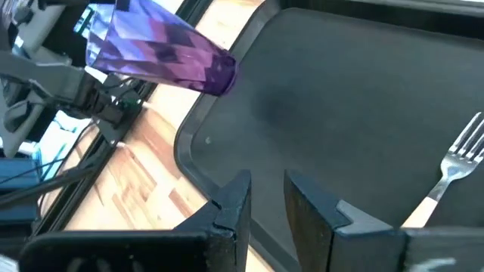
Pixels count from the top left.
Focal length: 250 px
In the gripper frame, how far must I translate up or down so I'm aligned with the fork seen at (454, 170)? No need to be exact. 6 centimeters down
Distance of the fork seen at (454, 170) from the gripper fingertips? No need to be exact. Around 23 centimeters
